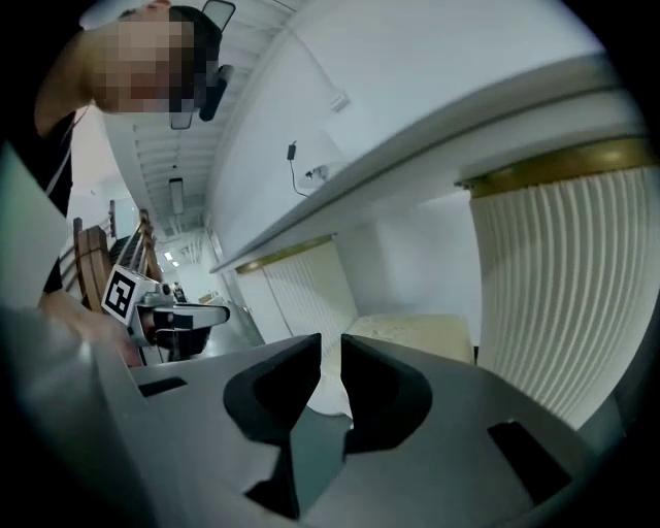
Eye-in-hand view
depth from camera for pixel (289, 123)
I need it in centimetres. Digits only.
76.2
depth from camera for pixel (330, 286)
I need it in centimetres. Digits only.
51.6
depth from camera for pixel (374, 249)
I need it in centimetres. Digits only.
70.5
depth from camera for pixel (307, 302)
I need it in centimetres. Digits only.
46.2
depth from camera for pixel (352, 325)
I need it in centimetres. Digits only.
54.5
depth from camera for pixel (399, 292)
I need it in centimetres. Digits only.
69.3
